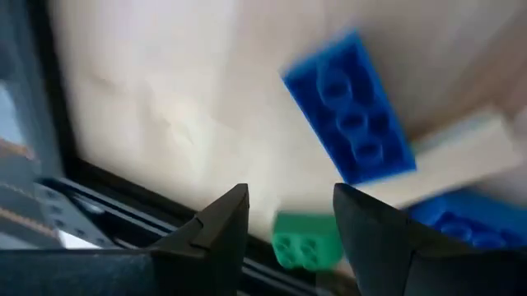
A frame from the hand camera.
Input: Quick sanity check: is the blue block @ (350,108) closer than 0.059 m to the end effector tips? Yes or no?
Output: yes
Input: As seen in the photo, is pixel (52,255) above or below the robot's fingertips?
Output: below
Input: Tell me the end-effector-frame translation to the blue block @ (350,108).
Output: right 0.024 m / up 0.035 m / forward 0.011 m
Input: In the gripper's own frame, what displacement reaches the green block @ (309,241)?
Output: right 0.017 m / down 0.056 m / forward 0.042 m
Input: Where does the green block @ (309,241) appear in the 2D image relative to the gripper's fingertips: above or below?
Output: below
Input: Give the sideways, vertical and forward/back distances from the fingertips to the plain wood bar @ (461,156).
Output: right 0.076 m / up 0.013 m / forward 0.012 m
